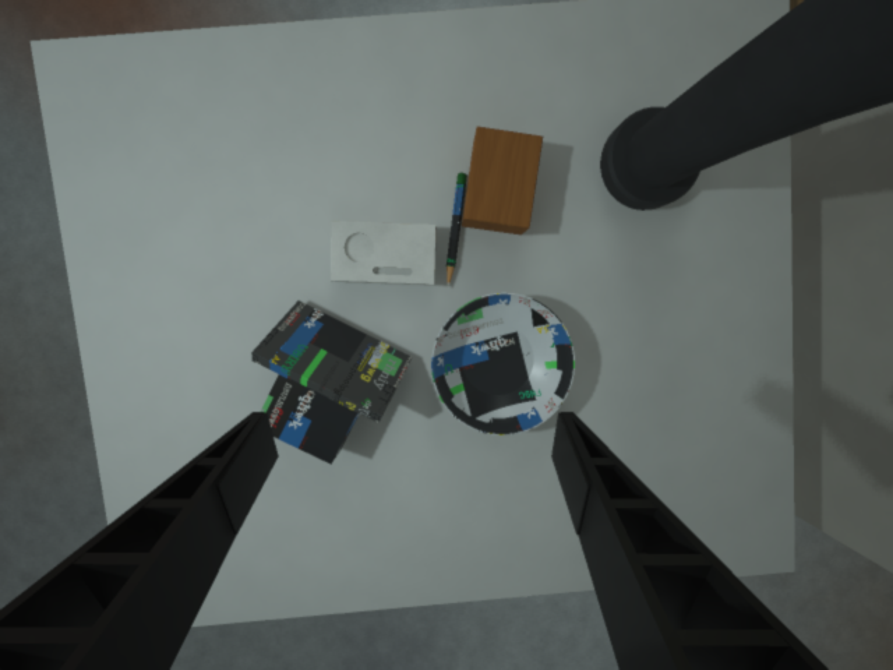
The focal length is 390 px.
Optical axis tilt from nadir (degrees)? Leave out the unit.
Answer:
5
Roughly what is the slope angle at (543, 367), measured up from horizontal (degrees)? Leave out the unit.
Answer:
35
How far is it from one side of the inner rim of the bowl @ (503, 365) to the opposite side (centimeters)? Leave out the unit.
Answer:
13.0
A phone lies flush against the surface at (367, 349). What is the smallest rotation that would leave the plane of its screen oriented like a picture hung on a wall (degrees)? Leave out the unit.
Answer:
45
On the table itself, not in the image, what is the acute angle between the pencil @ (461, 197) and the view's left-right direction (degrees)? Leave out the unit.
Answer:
83
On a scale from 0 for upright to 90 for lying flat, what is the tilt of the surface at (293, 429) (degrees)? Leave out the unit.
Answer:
90
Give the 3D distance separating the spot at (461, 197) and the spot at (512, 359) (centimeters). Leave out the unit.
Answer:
16.5
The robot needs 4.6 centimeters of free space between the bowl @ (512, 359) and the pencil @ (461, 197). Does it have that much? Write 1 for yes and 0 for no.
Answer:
0
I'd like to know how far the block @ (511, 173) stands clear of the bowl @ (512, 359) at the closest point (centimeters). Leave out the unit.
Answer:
5.9
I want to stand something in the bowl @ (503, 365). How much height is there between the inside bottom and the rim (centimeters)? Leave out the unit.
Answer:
3.2
